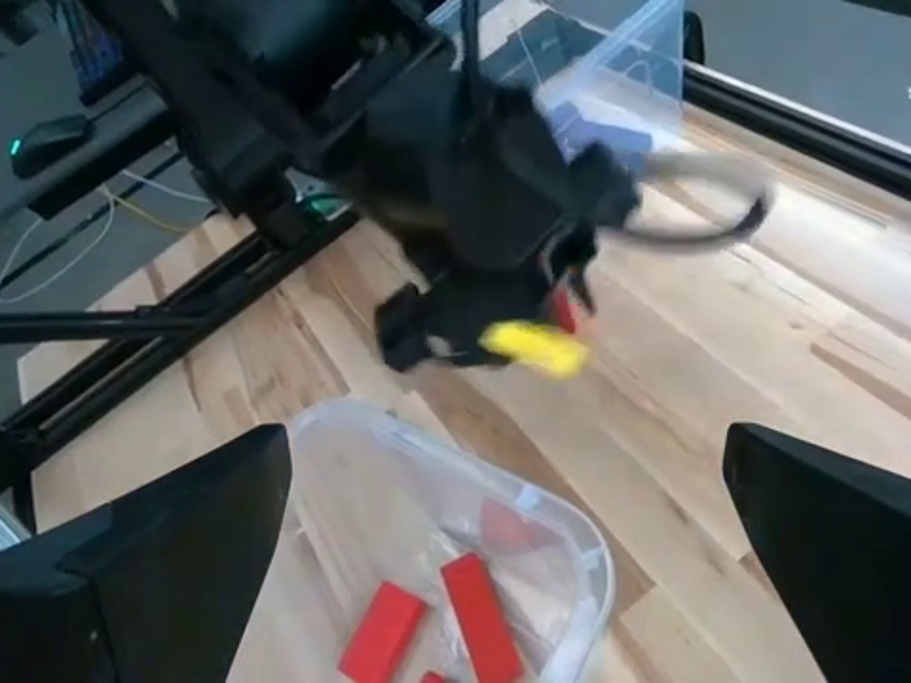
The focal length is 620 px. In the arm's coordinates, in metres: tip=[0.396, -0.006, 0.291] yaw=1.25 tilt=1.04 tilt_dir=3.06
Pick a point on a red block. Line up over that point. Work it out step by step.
Red block: at (384, 632)
Going straight down, the gripper lands at: (684, 681)
Gap right in the image ≈ -0.174 m
Gap up in the image ≈ 0.033 m
Image right, in the arm's axes = (cos(yaw), sin(yaw)) = (cos(1.25), sin(1.25)) = (0.315, 0.949)
Image up, in the arm's axes = (-sin(yaw), cos(yaw)) = (-0.949, 0.315)
Move = gap right * image right + gap up * image up = -0.174 * (0.315, 0.949) + 0.033 * (-0.949, 0.315) = (-0.086, -0.155) m
Goal = tip + move = (0.396, -0.006) + (-0.086, -0.155) = (0.310, -0.161) m
Distance to move = sqrt((-0.086)^2 + (-0.155)^2) = 0.177 m
Lined up already (within 0.02 m)? 0.177 >= 0.02, so no
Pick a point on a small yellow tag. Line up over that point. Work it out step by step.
Small yellow tag: at (536, 344)
Going straight down, the gripper lands at: (684, 681)
Gap right in the image ≈ -0.031 m
Gap up in the image ≈ 0.133 m
Image right, in the arm's axes = (cos(yaw), sin(yaw)) = (cos(1.25), sin(1.25)) = (0.315, 0.949)
Image up, in the arm's axes = (-sin(yaw), cos(yaw)) = (-0.949, 0.315)
Move = gap right * image right + gap up * image up = -0.031 * (0.315, 0.949) + 0.133 * (-0.949, 0.315) = (-0.136, 0.012) m
Goal = tip + move = (0.396, -0.006) + (-0.136, 0.012) = (0.260, 0.006) m
Distance to move = sqrt((-0.136)^2 + 0.012^2) = 0.137 m
Lined up already (within 0.02 m)? 0.137 >= 0.02, so no
